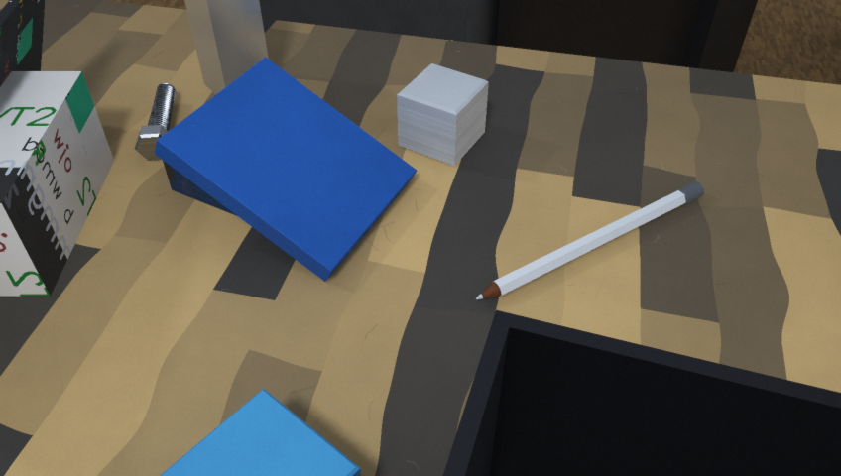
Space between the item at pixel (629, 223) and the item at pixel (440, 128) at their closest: 73 mm
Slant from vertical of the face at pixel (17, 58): 22 degrees
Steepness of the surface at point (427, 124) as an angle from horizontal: 90 degrees
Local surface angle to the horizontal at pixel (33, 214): 90 degrees
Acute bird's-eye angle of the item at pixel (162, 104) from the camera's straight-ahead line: 7 degrees
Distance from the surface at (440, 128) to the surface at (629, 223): 97 mm
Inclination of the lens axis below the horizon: 44 degrees
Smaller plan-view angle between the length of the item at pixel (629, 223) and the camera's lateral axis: 32 degrees
